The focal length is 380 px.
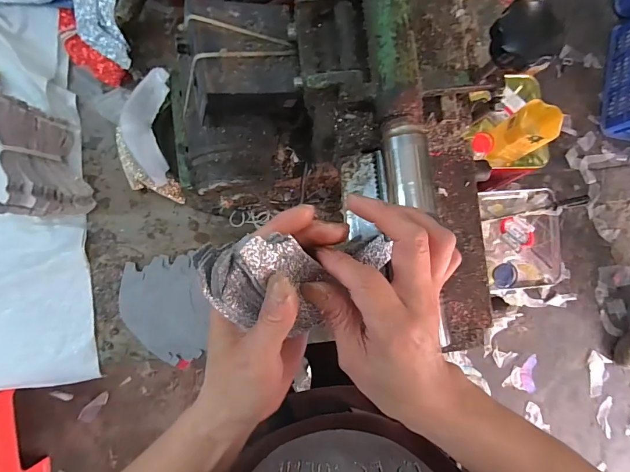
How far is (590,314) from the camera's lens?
1309 millimetres

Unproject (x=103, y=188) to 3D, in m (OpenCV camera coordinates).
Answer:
(-0.286, -0.065, 0.536)

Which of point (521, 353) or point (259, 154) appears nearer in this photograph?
point (259, 154)

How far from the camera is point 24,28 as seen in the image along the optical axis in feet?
1.772

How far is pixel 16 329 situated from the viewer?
0.524 metres

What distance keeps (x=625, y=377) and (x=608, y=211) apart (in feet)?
2.005

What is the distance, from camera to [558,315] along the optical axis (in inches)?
50.71

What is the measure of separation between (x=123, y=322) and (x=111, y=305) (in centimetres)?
2.8

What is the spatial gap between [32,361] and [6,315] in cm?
6.9

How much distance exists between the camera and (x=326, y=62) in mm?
330

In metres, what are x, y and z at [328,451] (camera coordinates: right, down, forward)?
(0.011, 0.163, 0.287)

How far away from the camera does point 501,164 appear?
0.909 metres

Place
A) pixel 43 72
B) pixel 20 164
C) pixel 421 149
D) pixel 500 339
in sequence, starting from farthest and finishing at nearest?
pixel 500 339
pixel 43 72
pixel 20 164
pixel 421 149

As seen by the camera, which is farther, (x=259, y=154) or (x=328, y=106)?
(x=259, y=154)

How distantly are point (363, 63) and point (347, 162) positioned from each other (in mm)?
82

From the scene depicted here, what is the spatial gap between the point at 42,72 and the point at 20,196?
0.646 feet

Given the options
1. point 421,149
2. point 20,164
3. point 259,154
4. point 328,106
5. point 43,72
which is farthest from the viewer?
point 43,72

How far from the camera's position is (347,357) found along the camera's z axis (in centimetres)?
22.9

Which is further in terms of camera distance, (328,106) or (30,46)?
(30,46)

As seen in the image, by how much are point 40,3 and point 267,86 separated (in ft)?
1.364

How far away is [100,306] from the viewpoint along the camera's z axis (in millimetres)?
528

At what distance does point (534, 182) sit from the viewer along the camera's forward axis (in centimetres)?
132.7

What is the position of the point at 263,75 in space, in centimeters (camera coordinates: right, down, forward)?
(-4.4, -14.1, 33.7)
